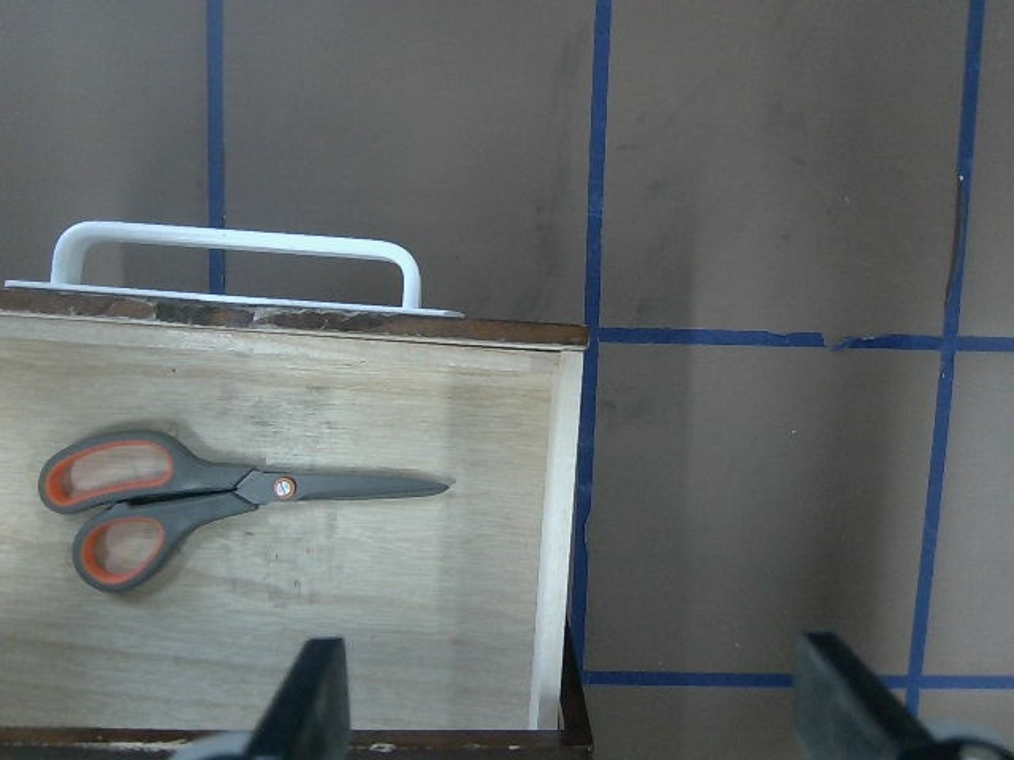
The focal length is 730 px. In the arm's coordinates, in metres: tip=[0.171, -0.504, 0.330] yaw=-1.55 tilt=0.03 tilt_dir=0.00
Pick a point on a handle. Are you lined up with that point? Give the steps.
Handle: at (138, 463)
Where the gripper would land: (535, 469)
Error right in the picture ≈ -0.197 m
Error up in the picture ≈ 0.008 m
Picture right, in the arm's axes = (cos(yaw), sin(yaw)) = (cos(-1.55), sin(-1.55)) = (0.021, -1.000)
Picture up, in the arm's axes = (-sin(yaw), cos(yaw)) = (1.000, 0.021)
Move = error right × picture right + error up × picture up = -0.197 × (0.021, -1.000) + 0.008 × (1.000, 0.021) = (0.004, 0.197) m
New position = tip + move = (0.171, -0.504) + (0.004, 0.197) = (0.175, -0.307) m
Distance to move = √(0.004² + 0.197²) = 0.197 m
Lined up (within 0.02 m)? 0.197 ≥ 0.02, so no
